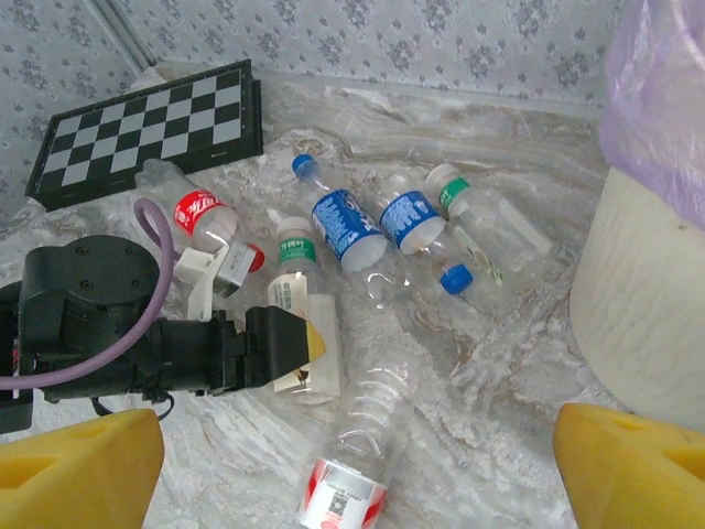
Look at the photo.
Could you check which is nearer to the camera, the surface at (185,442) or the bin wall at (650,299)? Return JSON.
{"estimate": "bin wall at (650,299)"}
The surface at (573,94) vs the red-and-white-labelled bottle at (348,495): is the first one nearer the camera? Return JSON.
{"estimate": false}
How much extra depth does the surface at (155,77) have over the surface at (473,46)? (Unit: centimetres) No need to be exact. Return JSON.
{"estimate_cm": 24}
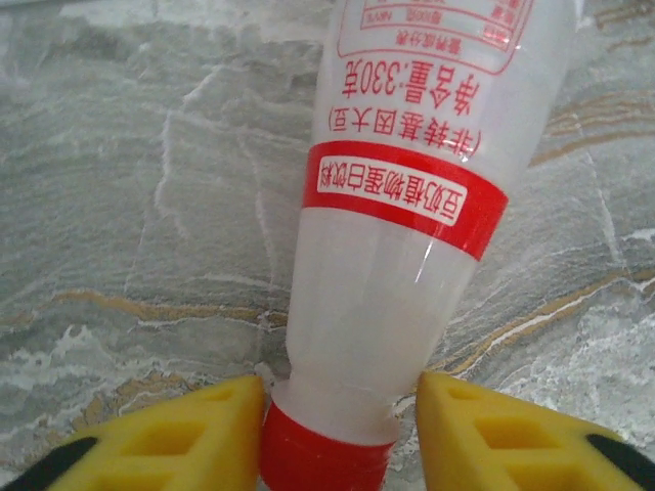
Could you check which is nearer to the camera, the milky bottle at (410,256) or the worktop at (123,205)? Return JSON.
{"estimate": "milky bottle"}
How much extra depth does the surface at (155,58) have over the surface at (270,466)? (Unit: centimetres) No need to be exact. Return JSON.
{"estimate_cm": 4}
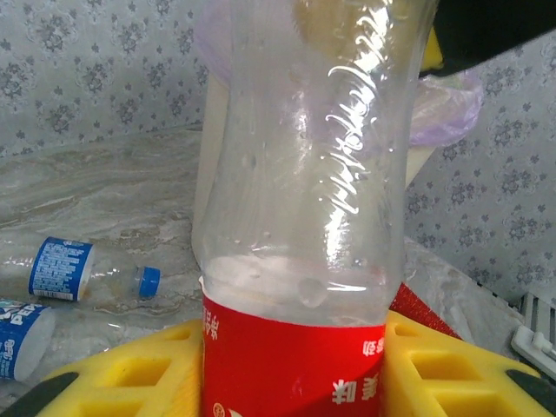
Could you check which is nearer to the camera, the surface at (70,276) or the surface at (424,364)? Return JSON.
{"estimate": "surface at (424,364)"}
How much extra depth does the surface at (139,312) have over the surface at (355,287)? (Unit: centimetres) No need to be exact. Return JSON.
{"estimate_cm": 30}
